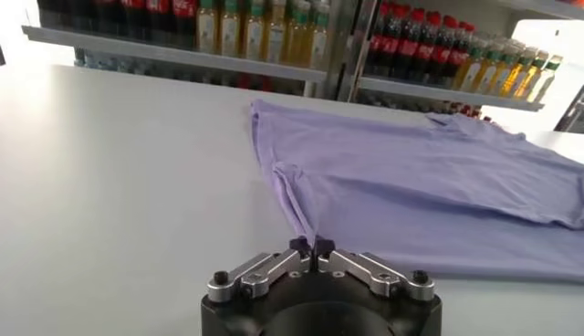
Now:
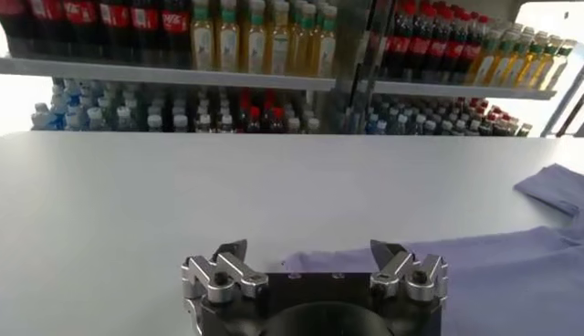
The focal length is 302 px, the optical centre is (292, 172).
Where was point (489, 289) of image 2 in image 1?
[369, 195]
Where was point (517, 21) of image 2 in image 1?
[513, 37]
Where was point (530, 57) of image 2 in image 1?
[517, 68]
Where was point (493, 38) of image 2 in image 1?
[479, 47]
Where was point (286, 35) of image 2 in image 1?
[281, 27]
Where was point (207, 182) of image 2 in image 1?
[173, 110]
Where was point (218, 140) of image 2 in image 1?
[192, 89]
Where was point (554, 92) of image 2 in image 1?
[542, 105]
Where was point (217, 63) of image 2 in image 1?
[219, 48]
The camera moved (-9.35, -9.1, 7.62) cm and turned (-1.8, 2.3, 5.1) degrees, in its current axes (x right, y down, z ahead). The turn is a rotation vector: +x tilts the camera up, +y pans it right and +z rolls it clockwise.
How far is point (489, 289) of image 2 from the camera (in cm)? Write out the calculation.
In image 1: (369, 195)
Lens distortion: small
Corrected for the turn = (369, 195) rotated by (1.8, -2.3, -5.1) degrees = (357, 179)
Shift in x = 357 - 489 = -132 px
Pixels from centre = 357 - 292 = 65 px
Depth = (focal length * move right - pixels from centre * move ahead) / shift = (302 * (-9.35) - 65 * 7.62) / (-132) = (-2823.7 - 495.3) / (-132) = -3319 / (-132) = 25.1 cm
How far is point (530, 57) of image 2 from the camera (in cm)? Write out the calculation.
In image 1: (517, 68)
Lens distortion: small
Corrected for the turn = (517, 68) rotated by (1.8, -2.3, -5.1) degrees = (491, 41)
Shift in x = 491 - 530 = -39 px
Pixels from centre = 491 - 292 = 199 px
Depth = (focal length * move right - pixels from centre * move ahead) / shift = (302 * (-9.35) - 199 * 7.62) / (-39) = (-2823.7 - 1516.38) / (-39) = -4340.08 / (-39) = 111.3 cm
